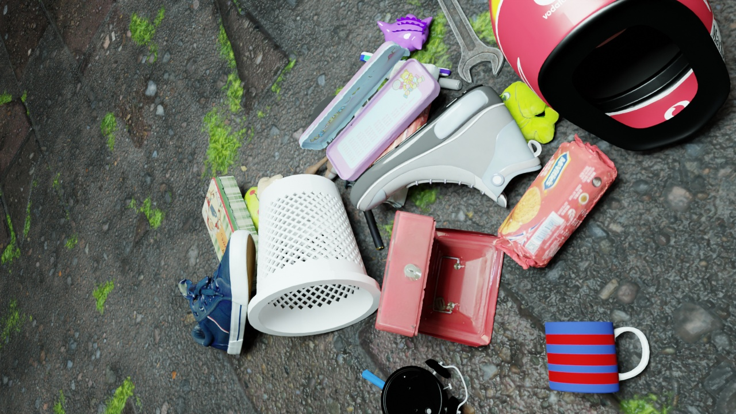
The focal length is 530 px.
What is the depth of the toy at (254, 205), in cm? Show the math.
Edge pixels: (280, 174), (254, 227)
Physical span ≈ 11.0 cm
Apparent span = √((280 - 254)² + (227 - 174)²) = 59 px
Distance from the camera = focal length × physical span / apparent span = 530 × 11.0 / 59 = 98.8 cm
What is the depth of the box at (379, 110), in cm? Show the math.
Edge pixels: (428, 69), (328, 176)
Physical span ≈ 22.0 cm
Apparent span = √((428 - 328)² + (176 - 69)²) = 146 px
Distance from the camera = focal length × physical span / apparent span = 530 × 22.0 / 146 = 79.9 cm
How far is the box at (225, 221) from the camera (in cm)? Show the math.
Edge pixels: (229, 175), (257, 246)
Physical span ≈ 14.1 cm
Apparent span = √((257 - 229)² + (246 - 175)²) = 76 px
Distance from the camera = focal length × physical span / apparent span = 530 × 14.1 / 76 = 98.3 cm
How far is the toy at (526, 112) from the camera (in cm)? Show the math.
Edge pixels: (502, 91), (553, 138)
Physical span ≈ 9.6 cm
Apparent span = √((553 - 502)² + (138 - 91)²) = 69 px
Distance from the camera = focal length × physical span / apparent span = 530 × 9.6 / 69 = 73.7 cm
